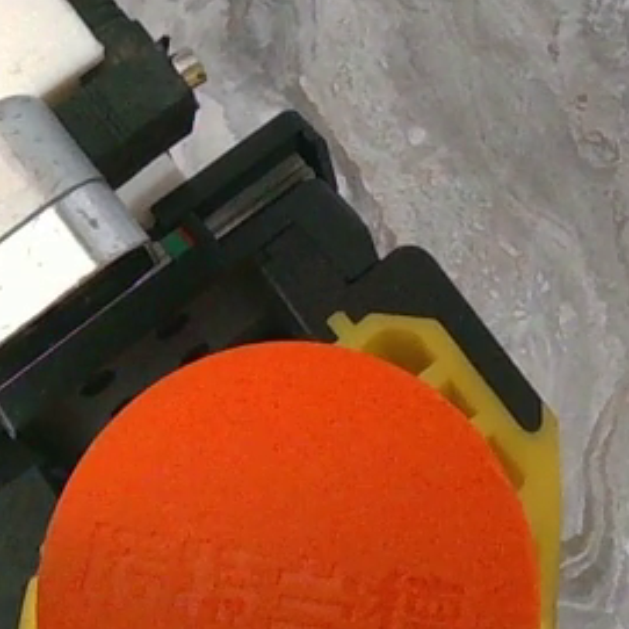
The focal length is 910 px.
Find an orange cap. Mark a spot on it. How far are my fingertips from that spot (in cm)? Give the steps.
Where the fingertips would meet: pixel (312, 585), depth ≈ 9.3 cm
Orange cap: pixel (286, 588), depth ≈ 8.4 cm
Forward = object depth − fingertip depth = 8.4 − 9.3 = -0.9 cm
Right of the fingertips ≈ -0.3 cm
Down from the fingertips ≈ -0.3 cm
Distance = √(forward² + right² + down²) = √((-0.9)² + (-0.3)² + (-0.3)²) = 1.0 cm
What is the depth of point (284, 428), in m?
0.090
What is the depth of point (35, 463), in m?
0.157
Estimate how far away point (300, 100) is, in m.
0.520
